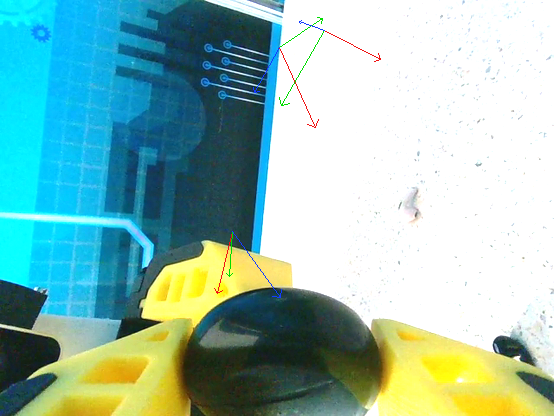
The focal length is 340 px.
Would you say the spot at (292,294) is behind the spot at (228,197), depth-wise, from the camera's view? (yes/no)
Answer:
no
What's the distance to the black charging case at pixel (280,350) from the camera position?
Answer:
Roughly 70mm from the viewpoint.
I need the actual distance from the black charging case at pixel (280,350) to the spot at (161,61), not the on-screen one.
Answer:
roughly 734mm
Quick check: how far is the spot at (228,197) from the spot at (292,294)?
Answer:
roughly 673mm
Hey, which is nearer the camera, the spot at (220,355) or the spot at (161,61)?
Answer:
It's the spot at (220,355).
